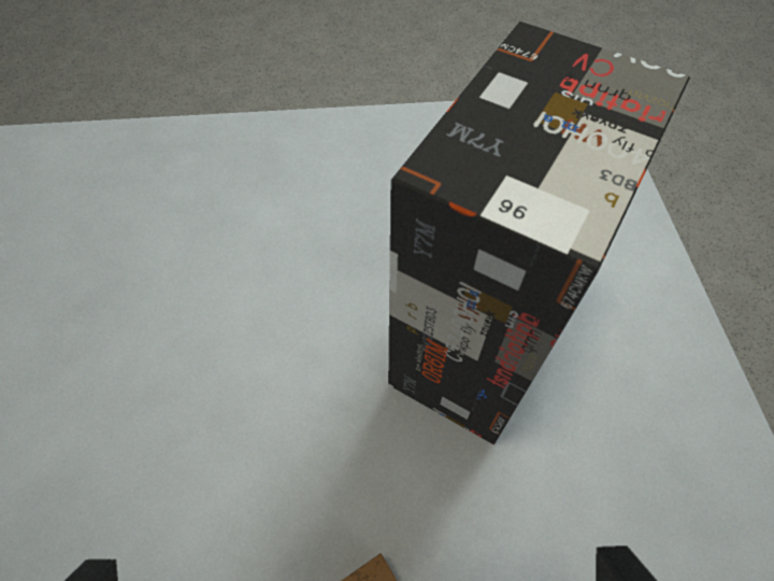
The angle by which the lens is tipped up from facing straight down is 32 degrees.
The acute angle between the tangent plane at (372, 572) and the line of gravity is 90 degrees.
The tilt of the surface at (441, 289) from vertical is 0 degrees.
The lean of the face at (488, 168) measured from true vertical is 90 degrees.
